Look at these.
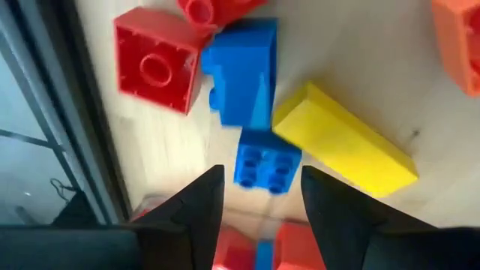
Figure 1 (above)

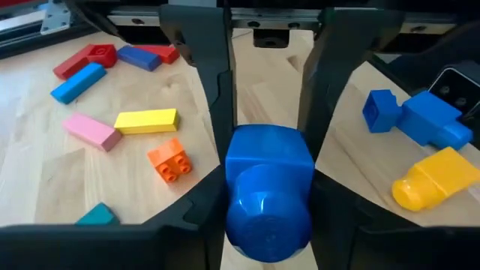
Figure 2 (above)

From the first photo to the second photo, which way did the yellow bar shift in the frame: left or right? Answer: left
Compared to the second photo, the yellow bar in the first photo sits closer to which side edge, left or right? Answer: right
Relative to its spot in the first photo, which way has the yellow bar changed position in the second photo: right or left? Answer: left
